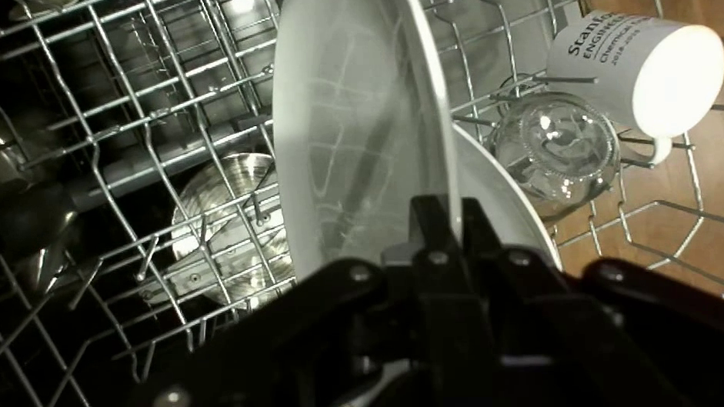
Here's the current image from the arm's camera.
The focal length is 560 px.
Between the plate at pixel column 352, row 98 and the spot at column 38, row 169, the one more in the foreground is the plate at pixel column 352, row 98.
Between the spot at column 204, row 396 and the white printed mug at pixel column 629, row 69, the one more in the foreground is the spot at column 204, row 396.
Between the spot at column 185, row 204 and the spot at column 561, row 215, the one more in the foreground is the spot at column 561, row 215.
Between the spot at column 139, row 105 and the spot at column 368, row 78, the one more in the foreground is the spot at column 368, row 78.
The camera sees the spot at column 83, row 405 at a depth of 0.42 m.
